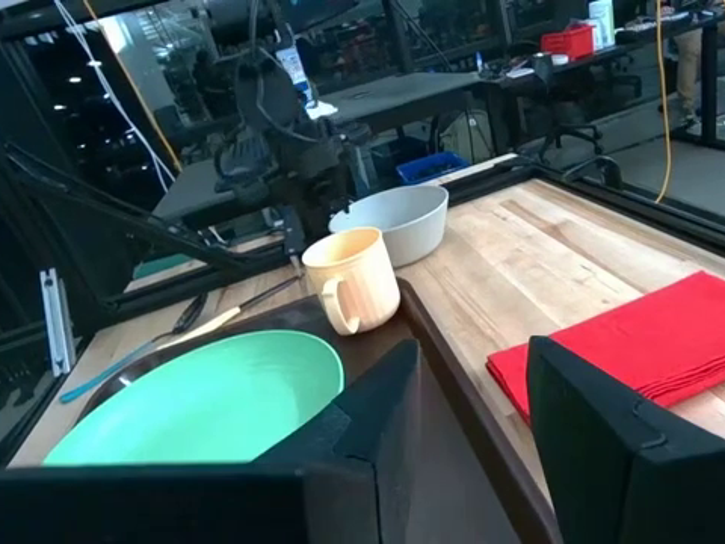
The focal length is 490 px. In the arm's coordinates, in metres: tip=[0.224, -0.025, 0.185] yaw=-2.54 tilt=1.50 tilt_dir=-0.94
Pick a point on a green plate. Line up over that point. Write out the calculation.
Green plate: at (219, 405)
Going straight down, the gripper lands: below the picture
Error right in the picture ≈ -0.268 m
Error up in the picture ≈ 0.274 m
Picture right, in the arm's axes = (cos(yaw), sin(yaw)) = (cos(-2.54), sin(-2.54)) = (-0.824, -0.566)
Picture up, in the arm's axes = (-sin(yaw), cos(yaw)) = (0.566, -0.824)
Move = error right × picture right + error up × picture up = -0.268 × (-0.824, -0.566) + 0.274 × (0.566, -0.824) = (0.376, -0.074) m
Goal = tip + move = (0.224, -0.025) + (0.376, -0.074) = (0.600, -0.099) m
Distance to move = √(0.376² + (-0.074)²) = 0.383 m
Lined up before moving (within 0.02 m)? 0.383 ≥ 0.02, so no
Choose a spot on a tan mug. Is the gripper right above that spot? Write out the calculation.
Tan mug: at (346, 262)
Going straight down, the gripper lands: below the picture
Error right in the picture ≈ -0.120 m
Error up in the picture ≈ 0.339 m
Picture right, in the arm's axes = (cos(yaw), sin(yaw)) = (cos(-2.54), sin(-2.54)) = (-0.824, -0.566)
Picture up, in the arm's axes = (-sin(yaw), cos(yaw)) = (0.566, -0.824)
Move = error right × picture right + error up × picture up = -0.120 × (-0.824, -0.566) + 0.339 × (0.566, -0.824) = (0.291, -0.211) m
Goal = tip + move = (0.224, -0.025) + (0.291, -0.211) = (0.515, -0.236) m
Distance to move = √(0.291² + (-0.211)²) = 0.359 m
Lined up (within 0.02 m)? 0.359 ≥ 0.02, so no
